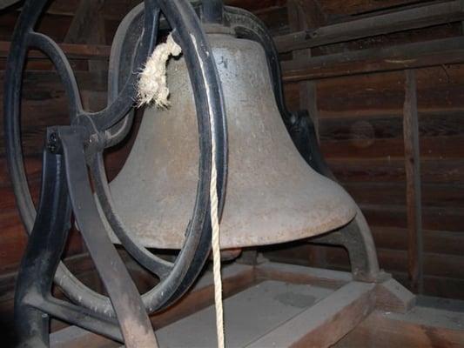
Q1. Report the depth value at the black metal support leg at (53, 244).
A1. Its depth is about 86.4 inches.

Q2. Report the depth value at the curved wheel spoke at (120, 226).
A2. Its depth is about 81.2 inches.

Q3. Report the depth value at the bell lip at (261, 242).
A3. Its depth is about 77.1 inches.

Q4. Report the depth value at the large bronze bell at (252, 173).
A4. Its depth is about 83.3 inches.

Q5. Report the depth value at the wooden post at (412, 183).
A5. Its depth is about 152.7 inches.

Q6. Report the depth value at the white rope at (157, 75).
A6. Its depth is about 74.1 inches.

